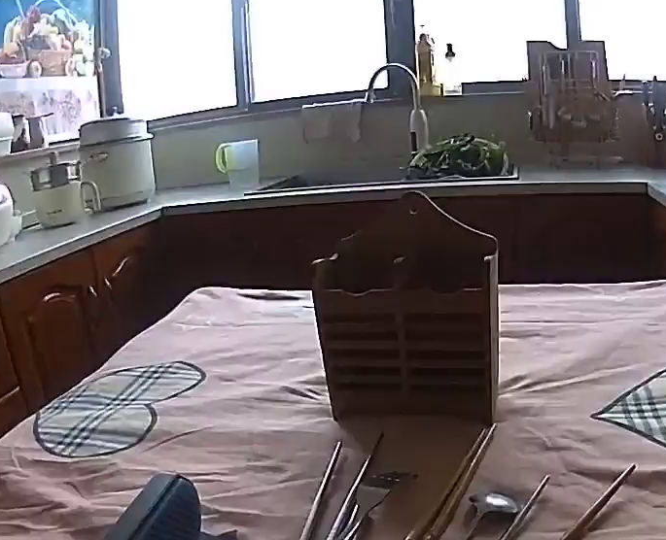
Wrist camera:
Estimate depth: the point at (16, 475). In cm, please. Relative to the camera, the point at (16, 475) sits at a depth of 44.2 cm.
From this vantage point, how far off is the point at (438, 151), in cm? From the viewpoint of this photo, the point at (438, 151) is 179.5 cm away.
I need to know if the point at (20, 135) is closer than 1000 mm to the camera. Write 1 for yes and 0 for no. 0
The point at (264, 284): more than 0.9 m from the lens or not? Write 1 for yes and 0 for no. 1
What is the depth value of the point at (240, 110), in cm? Relative to the camera, the point at (240, 110) sits at a depth of 237.3 cm.
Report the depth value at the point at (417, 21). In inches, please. Relative to the camera, the point at (417, 21) sits at a depth of 85.2 in.
